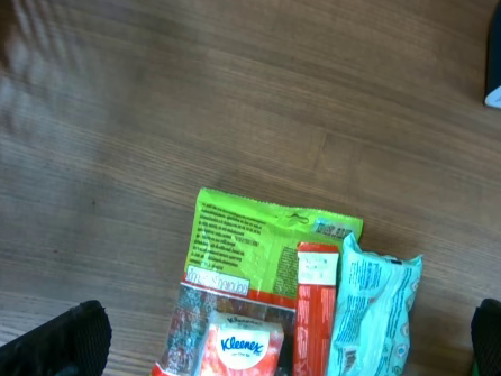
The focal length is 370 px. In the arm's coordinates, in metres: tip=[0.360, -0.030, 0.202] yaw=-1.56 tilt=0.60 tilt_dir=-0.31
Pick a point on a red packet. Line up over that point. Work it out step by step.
Red packet: at (318, 256)
Spot straight below the gripper: (237, 261)
Error right in the image ≈ 0.062 m
Error up in the image ≈ 0.004 m
Image right, in the arm's axes = (cos(yaw), sin(yaw)) = (cos(-1.56), sin(-1.56)) = (0.011, -1.000)
Image up, in the arm's axes = (-sin(yaw), cos(yaw)) = (1.000, 0.011)
Move = error right × image right + error up × image up = 0.062 × (0.011, -1.000) + 0.004 × (1.000, 0.011) = (0.005, -0.062) m
Goal = tip + move = (0.360, -0.030) + (0.005, -0.062) = (0.365, -0.092) m
Length of the move = √(0.005² + (-0.062)²) = 0.062 m
Lined up before the move (within 0.02 m)? 0.062 ≥ 0.02, so no
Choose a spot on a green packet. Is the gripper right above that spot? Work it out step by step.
Green packet: at (248, 230)
Spot straight below the gripper: (237, 261)
Error right in the image ≈ 0.008 m
Error up in the image ≈ 0.024 m
Image right, in the arm's axes = (cos(yaw), sin(yaw)) = (cos(-1.56), sin(-1.56)) = (0.011, -1.000)
Image up, in the arm's axes = (-sin(yaw), cos(yaw)) = (1.000, 0.011)
Move = error right × image right + error up × image up = 0.008 × (0.011, -1.000) + 0.024 × (1.000, 0.011) = (0.024, -0.008) m
Goal = tip + move = (0.360, -0.030) + (0.024, -0.008) = (0.384, -0.038) m
Length of the move = √(0.024² + (-0.008)²) = 0.025 m
Lined up (within 0.02 m)? 0.025 ≥ 0.02, so no
